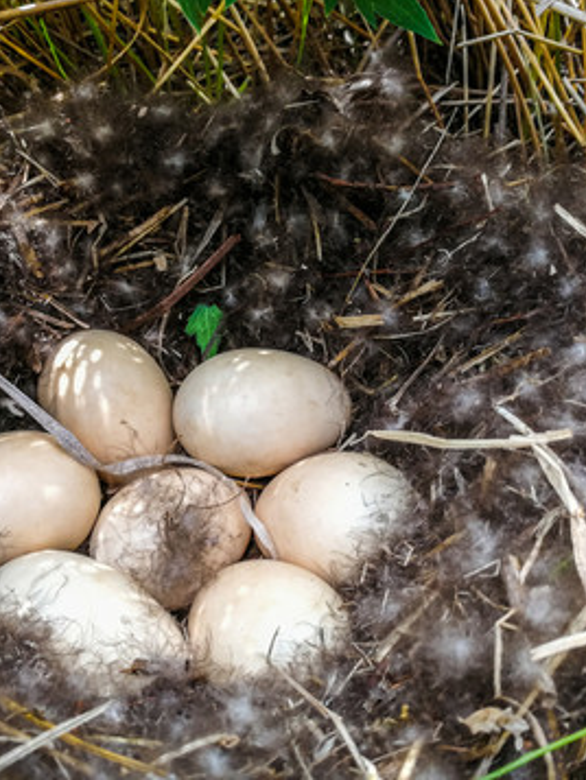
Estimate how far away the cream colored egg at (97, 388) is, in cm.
27.6
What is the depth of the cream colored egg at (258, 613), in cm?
23.6
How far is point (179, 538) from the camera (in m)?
0.266
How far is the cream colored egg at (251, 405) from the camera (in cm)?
27.2
